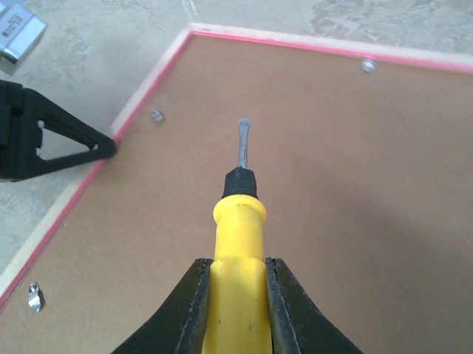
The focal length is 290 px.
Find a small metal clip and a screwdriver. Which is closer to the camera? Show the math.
Small metal clip: pixel (35, 302), depth ≈ 22.2 cm
Screwdriver: pixel (239, 328), depth ≈ 7.2 cm
Depths: 7.2 < 22.2
Answer: screwdriver
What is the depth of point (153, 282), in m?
0.210
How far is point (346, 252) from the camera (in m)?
0.195
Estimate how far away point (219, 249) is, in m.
0.090
